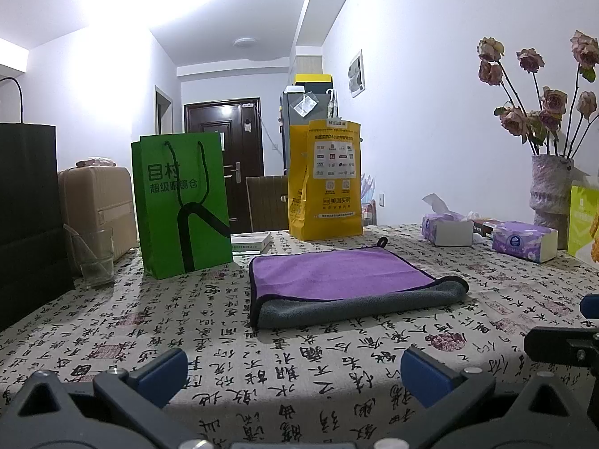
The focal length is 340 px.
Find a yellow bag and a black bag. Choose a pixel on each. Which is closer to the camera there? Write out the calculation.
Yellow bag: at (325, 167), depth ~ 79.6 cm
Black bag: at (24, 228), depth ~ 42.1 cm
Compare the depths: 42.1 < 79.6
Closer: black bag
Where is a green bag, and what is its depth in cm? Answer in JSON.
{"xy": [178, 177], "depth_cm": 58.3}
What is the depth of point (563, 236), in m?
0.636
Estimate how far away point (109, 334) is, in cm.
37.2
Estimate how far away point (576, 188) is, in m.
0.556
